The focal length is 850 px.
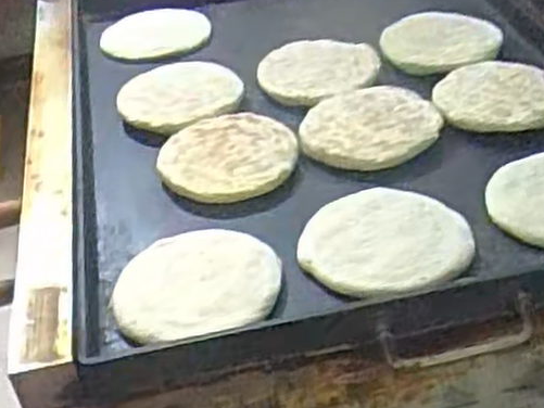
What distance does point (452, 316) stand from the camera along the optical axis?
0.597 m

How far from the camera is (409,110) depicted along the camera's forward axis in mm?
804

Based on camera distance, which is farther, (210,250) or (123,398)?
(210,250)

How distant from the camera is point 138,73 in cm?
94.0

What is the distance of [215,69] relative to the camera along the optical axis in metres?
0.888

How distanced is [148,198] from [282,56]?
25.3 centimetres

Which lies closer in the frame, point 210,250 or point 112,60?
point 210,250

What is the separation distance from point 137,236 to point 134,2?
470 millimetres

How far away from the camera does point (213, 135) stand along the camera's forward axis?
0.798 m

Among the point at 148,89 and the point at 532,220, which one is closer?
the point at 532,220

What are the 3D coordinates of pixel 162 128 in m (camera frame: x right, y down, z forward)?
(-0.107, -0.074, 0.833)

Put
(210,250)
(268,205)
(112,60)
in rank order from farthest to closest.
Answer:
1. (112,60)
2. (268,205)
3. (210,250)

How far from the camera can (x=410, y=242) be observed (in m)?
0.655

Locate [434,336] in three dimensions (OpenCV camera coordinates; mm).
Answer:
(116, 95, 608)

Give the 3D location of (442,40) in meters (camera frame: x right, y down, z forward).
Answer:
(0.179, -0.171, 0.891)

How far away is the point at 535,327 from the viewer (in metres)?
0.619

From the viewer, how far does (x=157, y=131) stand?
2.734 feet

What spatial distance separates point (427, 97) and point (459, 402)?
12.41 inches

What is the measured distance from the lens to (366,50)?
90.6 centimetres

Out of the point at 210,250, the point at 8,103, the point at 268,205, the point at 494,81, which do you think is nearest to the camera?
the point at 210,250

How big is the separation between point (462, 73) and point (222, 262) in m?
0.353

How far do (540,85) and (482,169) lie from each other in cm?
13.6

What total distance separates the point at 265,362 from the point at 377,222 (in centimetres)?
15.7
